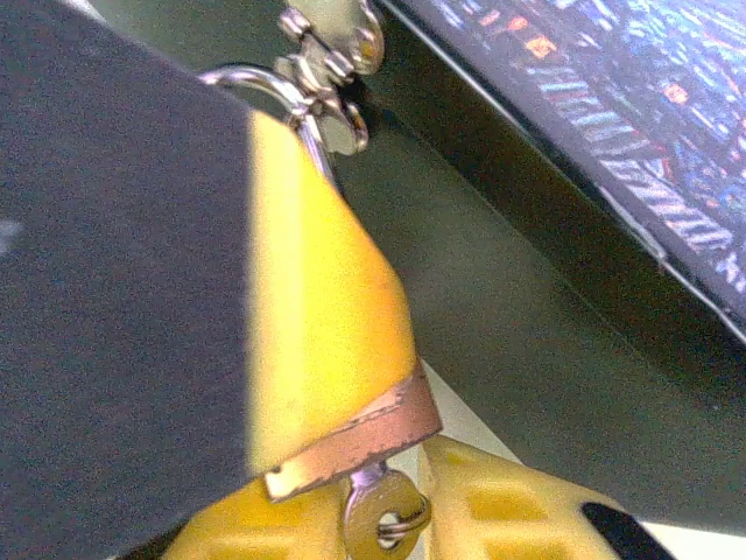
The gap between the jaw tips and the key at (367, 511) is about 0.9 in.
